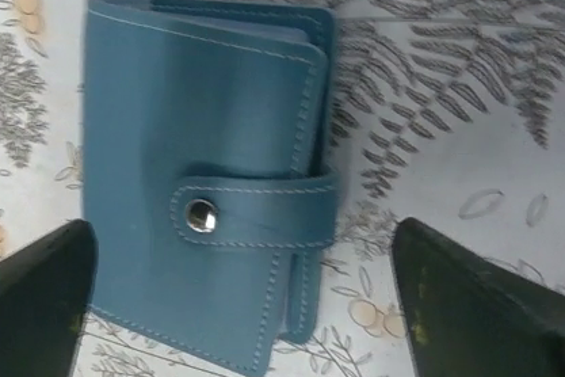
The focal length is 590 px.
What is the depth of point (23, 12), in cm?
19.8
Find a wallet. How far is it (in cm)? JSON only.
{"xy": [209, 193], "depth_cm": 16.2}
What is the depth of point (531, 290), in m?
0.096
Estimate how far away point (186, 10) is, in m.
0.166
